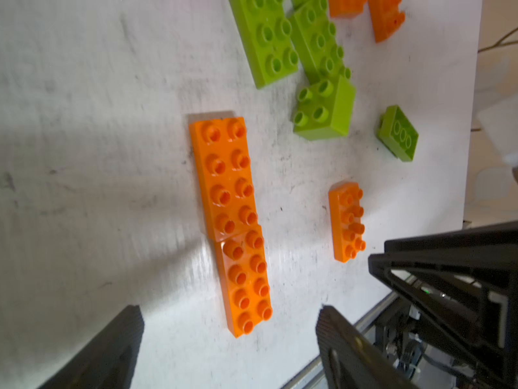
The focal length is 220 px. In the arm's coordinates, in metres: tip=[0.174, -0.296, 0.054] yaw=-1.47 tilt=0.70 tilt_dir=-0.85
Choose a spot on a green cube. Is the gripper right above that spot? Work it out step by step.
Green cube: pixel (323, 115)
Going straight down, the gripper lands at: (192, 281)
Error right in the image ≈ 0.074 m
Error up in the image ≈ 0.092 m
Image right, in the arm's axes = (cos(yaw), sin(yaw)) = (cos(-1.47), sin(-1.47)) = (0.101, -0.995)
Image up, in the arm's axes = (-sin(yaw), cos(yaw)) = (0.995, 0.101)
Move = error right × image right + error up × image up = 0.074 × (0.101, -0.995) + 0.092 × (0.995, 0.101) = (0.099, -0.064) m
Target = tip + move = (0.174, -0.296) + (0.099, -0.064) = (0.273, -0.360) m
Length of the move = √(0.099² + (-0.064)²) = 0.118 m
Lined up (within 0.02 m)? 0.118 ≥ 0.02, so no
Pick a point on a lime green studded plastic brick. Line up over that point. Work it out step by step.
Lime green studded plastic brick: pixel (264, 26)
Going straight down, the gripper lands at: (192, 281)
Error right in the image ≈ 0.037 m
Error up in the image ≈ 0.135 m
Image right, in the arm's axes = (cos(yaw), sin(yaw)) = (cos(-1.47), sin(-1.47)) = (0.101, -0.995)
Image up, in the arm's axes = (-sin(yaw), cos(yaw)) = (0.995, 0.101)
Move = error right × image right + error up × image up = 0.037 × (0.101, -0.995) + 0.135 × (0.995, 0.101) = (0.138, -0.023) m
Target = tip + move = (0.174, -0.296) + (0.138, -0.023) = (0.312, -0.319) m
Length of the move = √(0.138² + (-0.023)²) = 0.140 m
Lined up before moving (within 0.02 m)? 0.140 ≥ 0.02, so no
